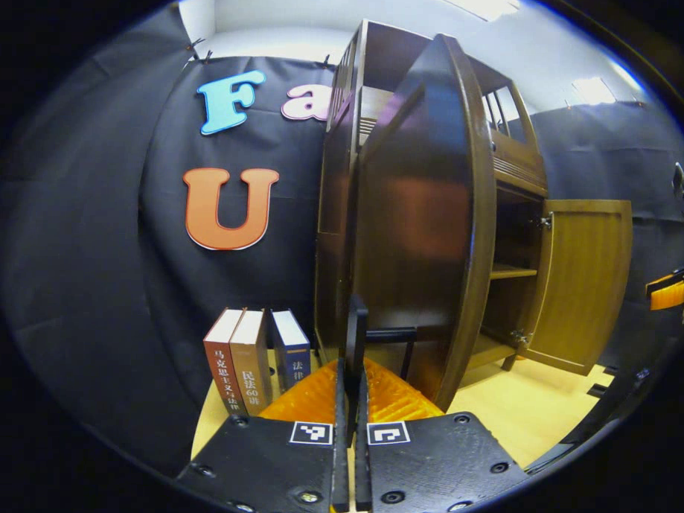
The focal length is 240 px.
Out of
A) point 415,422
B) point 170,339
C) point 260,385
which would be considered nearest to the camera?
point 415,422

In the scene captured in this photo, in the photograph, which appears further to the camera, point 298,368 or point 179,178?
point 179,178

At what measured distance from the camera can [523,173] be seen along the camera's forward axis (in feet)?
1.401

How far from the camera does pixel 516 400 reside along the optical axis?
0.377 metres

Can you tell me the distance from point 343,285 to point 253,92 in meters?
0.861

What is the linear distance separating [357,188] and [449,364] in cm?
28.5

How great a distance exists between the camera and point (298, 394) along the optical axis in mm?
94

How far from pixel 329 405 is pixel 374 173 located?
0.255m

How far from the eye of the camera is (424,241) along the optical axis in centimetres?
14.9

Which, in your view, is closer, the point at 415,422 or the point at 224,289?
the point at 415,422

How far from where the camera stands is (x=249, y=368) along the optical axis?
30.8 centimetres

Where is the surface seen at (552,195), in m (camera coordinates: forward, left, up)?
(0.749, -0.977, 0.324)

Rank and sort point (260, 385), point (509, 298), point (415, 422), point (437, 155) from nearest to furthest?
point (415, 422), point (437, 155), point (260, 385), point (509, 298)

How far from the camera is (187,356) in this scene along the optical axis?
27.28 inches

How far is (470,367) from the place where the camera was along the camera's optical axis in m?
0.496

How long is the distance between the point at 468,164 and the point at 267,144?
780 millimetres

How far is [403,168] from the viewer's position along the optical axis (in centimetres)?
18.3

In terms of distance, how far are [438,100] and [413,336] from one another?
18.4cm

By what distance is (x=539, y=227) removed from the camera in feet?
1.583

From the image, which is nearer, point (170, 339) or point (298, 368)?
point (298, 368)

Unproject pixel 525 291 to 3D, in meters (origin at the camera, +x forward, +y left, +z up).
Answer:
(0.528, -0.525, -0.116)

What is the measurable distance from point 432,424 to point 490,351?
686mm

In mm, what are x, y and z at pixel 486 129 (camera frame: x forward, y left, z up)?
(96, -78, 79)
